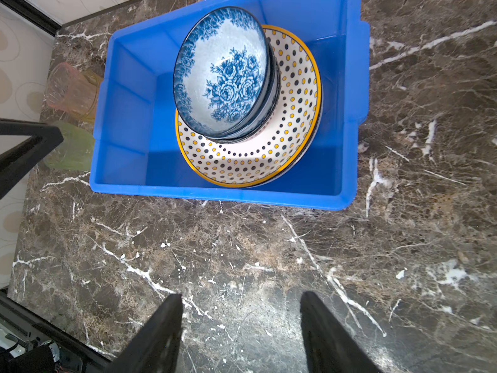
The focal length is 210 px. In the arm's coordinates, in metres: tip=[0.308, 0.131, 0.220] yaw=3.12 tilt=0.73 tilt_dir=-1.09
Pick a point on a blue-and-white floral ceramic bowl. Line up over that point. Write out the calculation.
Blue-and-white floral ceramic bowl: pixel (226, 71)
Where the gripper would land: (300, 247)
Error right in the picture ≈ -0.067 m
Error up in the picture ≈ 0.204 m
Picture right, in the arm's axes = (cos(yaw), sin(yaw)) = (cos(3.12), sin(3.12)) = (-1.000, 0.022)
Picture up, in the arm's axes = (-sin(yaw), cos(yaw)) = (-0.022, -1.000)
Move = error right × picture right + error up × picture up = -0.067 × (-1.000, 0.022) + 0.204 × (-0.022, -1.000) = (0.063, -0.205) m
Goal = tip + move = (0.308, 0.131) + (0.063, -0.205) = (0.371, -0.074) m
Length of the move = √(0.063² + (-0.205)²) = 0.214 m
Lined up before moving (within 0.02 m)? 0.214 ≥ 0.02, so no
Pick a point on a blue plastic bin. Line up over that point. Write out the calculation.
Blue plastic bin: pixel (139, 162)
Where the gripper would land: (300, 247)
Error right in the picture ≈ -0.280 m
Error up in the picture ≈ 0.135 m
Picture right, in the arm's axes = (cos(yaw), sin(yaw)) = (cos(3.12), sin(3.12)) = (-1.000, 0.022)
Picture up, in the arm's axes = (-sin(yaw), cos(yaw)) = (-0.022, -1.000)
Move = error right × picture right + error up × picture up = -0.280 × (-1.000, 0.022) + 0.135 × (-0.022, -1.000) = (0.277, -0.141) m
Goal = tip + move = (0.308, 0.131) + (0.277, -0.141) = (0.585, -0.010) m
Length of the move = √(0.277² + (-0.141)²) = 0.311 m
Lined up before moving (within 0.02 m)? 0.311 ≥ 0.02, so no
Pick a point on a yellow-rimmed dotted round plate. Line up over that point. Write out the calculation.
Yellow-rimmed dotted round plate: pixel (246, 163)
Where the gripper would land: (300, 247)
Error right in the picture ≈ -0.062 m
Error up in the picture ≈ 0.107 m
Picture right, in the arm's axes = (cos(yaw), sin(yaw)) = (cos(3.12), sin(3.12)) = (-1.000, 0.022)
Picture up, in the arm's axes = (-sin(yaw), cos(yaw)) = (-0.022, -1.000)
Move = error right × picture right + error up × picture up = -0.062 × (-1.000, 0.022) + 0.107 × (-0.022, -1.000) = (0.060, -0.108) m
Goal = tip + move = (0.308, 0.131) + (0.060, -0.108) = (0.368, 0.023) m
Length of the move = √(0.060² + (-0.108)²) = 0.124 m
Lined up before moving (within 0.02 m)? 0.124 ≥ 0.02, so no
